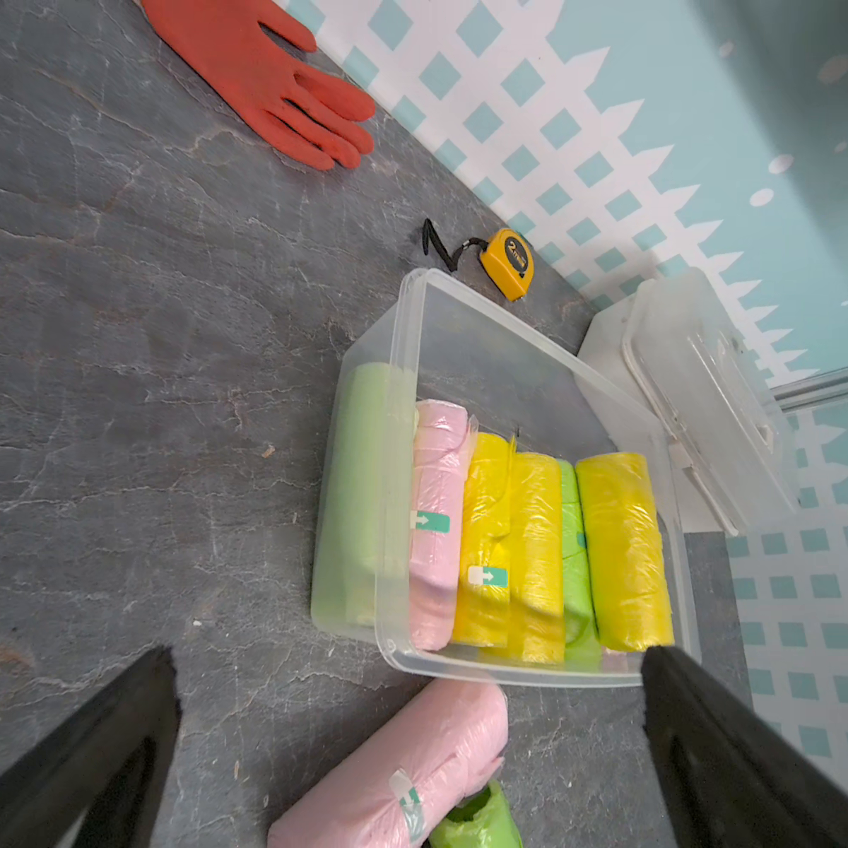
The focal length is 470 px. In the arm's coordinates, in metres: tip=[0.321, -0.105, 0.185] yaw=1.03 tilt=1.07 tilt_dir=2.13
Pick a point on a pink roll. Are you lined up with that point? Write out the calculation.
Pink roll: pixel (428, 761)
Where the gripper would land, going straight down: (165, 658)
Offset right in the picture ≈ 0.122 m
Offset up in the picture ≈ -0.046 m
Picture right, in the arm's axes = (cos(yaw), sin(yaw)) = (cos(1.03), sin(1.03)) = (0.515, 0.857)
Picture up, in the arm's axes = (-sin(yaw), cos(yaw)) = (-0.857, 0.515)
Move = offset right · picture right + offset up · picture up = 0.122 · (0.515, 0.857) + (-0.046) · (-0.857, 0.515) = (0.102, 0.081) m
Goal = tip + move = (0.321, -0.105) + (0.102, 0.081) = (0.423, -0.024) m
Length of the move = √(0.102² + 0.081²) = 0.130 m
Lined up (within 0.02 m)? 0.130 ≥ 0.02, so no
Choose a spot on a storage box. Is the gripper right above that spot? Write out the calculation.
Storage box: pixel (400, 366)
Where the gripper would land, going straight down: (165, 658)
Offset right in the picture ≈ 0.060 m
Offset up in the picture ≈ 0.123 m
Picture right, in the arm's axes = (cos(yaw), sin(yaw)) = (cos(1.03), sin(1.03)) = (0.515, 0.857)
Picture up, in the arm's axes = (-sin(yaw), cos(yaw)) = (-0.857, 0.515)
Move = offset right · picture right + offset up · picture up = 0.060 · (0.515, 0.857) + 0.123 · (-0.857, 0.515) = (-0.075, 0.115) m
Goal = tip + move = (0.321, -0.105) + (-0.075, 0.115) = (0.246, 0.010) m
Length of the move = √((-0.075)² + 0.115²) = 0.137 m
Lined up (within 0.02 m)? 0.137 ≥ 0.02, so no
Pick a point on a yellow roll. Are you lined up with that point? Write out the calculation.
Yellow roll: pixel (631, 596)
Where the gripper would land, going straight down: (165, 658)
Offset right in the picture ≈ 0.279 m
Offset up in the picture ≈ 0.033 m
Picture right, in the arm's axes = (cos(yaw), sin(yaw)) = (cos(1.03), sin(1.03)) = (0.515, 0.857)
Picture up, in the arm's axes = (-sin(yaw), cos(yaw)) = (-0.857, 0.515)
Move = offset right · picture right + offset up · picture up = 0.279 · (0.515, 0.857) + 0.033 · (-0.857, 0.515) = (0.115, 0.256) m
Goal = tip + move = (0.321, -0.105) + (0.115, 0.256) = (0.436, 0.151) m
Length of the move = √(0.115² + 0.256²) = 0.281 m
Lined up (within 0.02 m)? 0.281 ≥ 0.02, so no
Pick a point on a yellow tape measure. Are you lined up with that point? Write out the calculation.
Yellow tape measure: pixel (508, 263)
Where the gripper would land, going straight down: (165, 658)
Offset right in the picture ≈ 0.242 m
Offset up in the picture ≈ 0.320 m
Picture right, in the arm's axes = (cos(yaw), sin(yaw)) = (cos(1.03), sin(1.03)) = (0.515, 0.857)
Picture up, in the arm's axes = (-sin(yaw), cos(yaw)) = (-0.857, 0.515)
Move = offset right · picture right + offset up · picture up = 0.242 · (0.515, 0.857) + 0.320 · (-0.857, 0.515) = (-0.150, 0.372) m
Goal = tip + move = (0.321, -0.105) + (-0.150, 0.372) = (0.171, 0.267) m
Length of the move = √((-0.150)² + 0.372²) = 0.401 m
Lined up (within 0.02 m)? 0.401 ≥ 0.02, so no
